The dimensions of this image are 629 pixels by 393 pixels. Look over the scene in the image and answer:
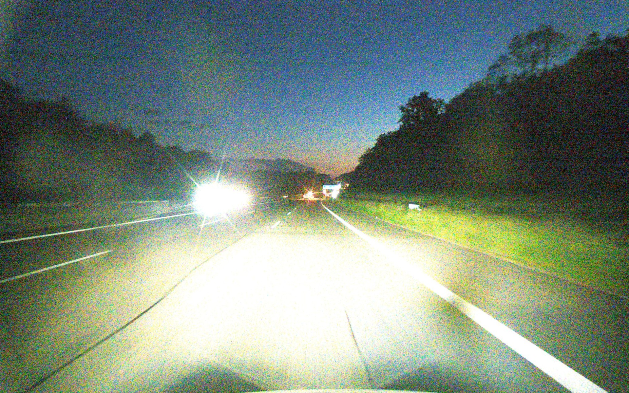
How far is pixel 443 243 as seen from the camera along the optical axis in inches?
731

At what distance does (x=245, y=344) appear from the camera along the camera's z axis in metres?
5.53

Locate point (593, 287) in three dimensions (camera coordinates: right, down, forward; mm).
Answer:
(4925, 1617, 9519)

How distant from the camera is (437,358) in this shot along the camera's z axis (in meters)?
5.12

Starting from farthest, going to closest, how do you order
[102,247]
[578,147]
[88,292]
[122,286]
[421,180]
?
[421,180]
[578,147]
[102,247]
[122,286]
[88,292]

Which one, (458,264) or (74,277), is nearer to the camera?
(74,277)

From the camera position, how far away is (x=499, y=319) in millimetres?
6863

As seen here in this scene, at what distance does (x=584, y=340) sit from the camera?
585 cm

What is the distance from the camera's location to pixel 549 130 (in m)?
23.1

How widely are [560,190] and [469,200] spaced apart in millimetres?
6309

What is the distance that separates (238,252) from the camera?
14202 mm

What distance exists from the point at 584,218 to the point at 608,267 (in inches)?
192

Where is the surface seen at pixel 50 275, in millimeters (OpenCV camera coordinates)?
(-4971, 1456, 9789)

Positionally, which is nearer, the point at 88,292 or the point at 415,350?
the point at 415,350

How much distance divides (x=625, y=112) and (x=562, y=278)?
10.1 meters

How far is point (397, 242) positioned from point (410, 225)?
8.93 m

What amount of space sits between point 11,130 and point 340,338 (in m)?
65.6

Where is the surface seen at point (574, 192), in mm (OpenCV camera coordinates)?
(9826, -30, 20405)

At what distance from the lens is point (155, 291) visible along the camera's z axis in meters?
8.40

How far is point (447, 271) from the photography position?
11295mm

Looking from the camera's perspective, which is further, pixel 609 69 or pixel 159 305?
pixel 609 69

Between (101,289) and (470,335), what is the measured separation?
5799mm

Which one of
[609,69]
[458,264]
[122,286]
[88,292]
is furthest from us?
[609,69]
